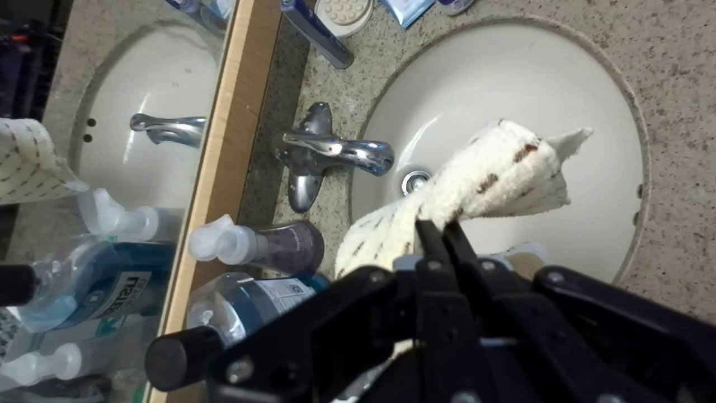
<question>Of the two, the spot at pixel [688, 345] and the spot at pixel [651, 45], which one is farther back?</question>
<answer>I'd go with the spot at pixel [651, 45].</answer>
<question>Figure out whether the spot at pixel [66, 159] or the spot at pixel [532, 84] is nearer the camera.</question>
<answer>The nearer one is the spot at pixel [532, 84].</answer>
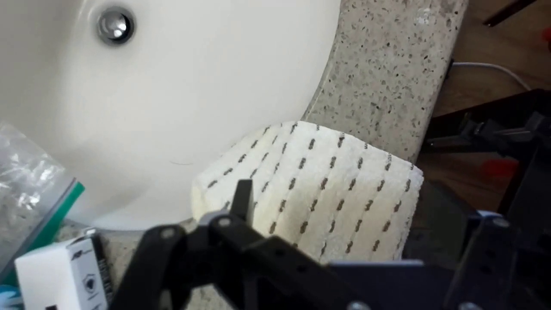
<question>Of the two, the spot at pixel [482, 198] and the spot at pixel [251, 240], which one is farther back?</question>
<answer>I'd go with the spot at pixel [482, 198].</answer>
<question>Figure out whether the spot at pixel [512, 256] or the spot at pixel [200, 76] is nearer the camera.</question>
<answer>The nearer one is the spot at pixel [512, 256].</answer>
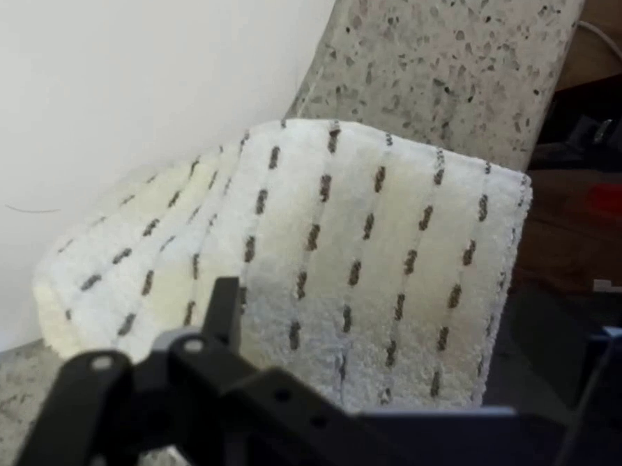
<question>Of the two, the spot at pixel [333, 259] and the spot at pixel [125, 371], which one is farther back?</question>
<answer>I'd go with the spot at pixel [333, 259].</answer>
